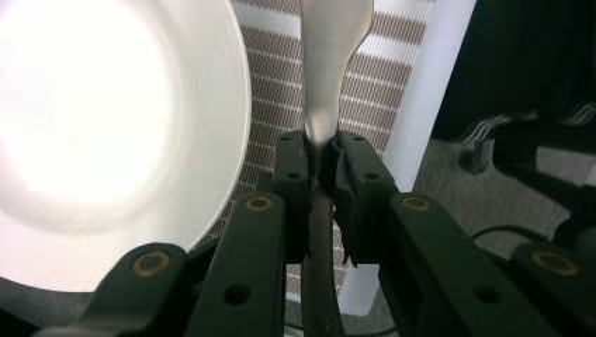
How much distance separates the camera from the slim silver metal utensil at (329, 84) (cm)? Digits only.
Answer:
9.9
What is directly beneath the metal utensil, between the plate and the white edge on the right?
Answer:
A striped cloth or mat
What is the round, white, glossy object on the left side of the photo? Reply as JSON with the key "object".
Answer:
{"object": "plate"}
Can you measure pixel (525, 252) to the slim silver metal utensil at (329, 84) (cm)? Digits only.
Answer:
6.8
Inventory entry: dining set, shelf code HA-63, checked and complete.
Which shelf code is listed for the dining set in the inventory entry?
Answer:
HA-63
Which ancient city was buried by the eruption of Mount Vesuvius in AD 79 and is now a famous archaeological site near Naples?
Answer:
Pompeii
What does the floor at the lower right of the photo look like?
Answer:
It looks like grey carpet.
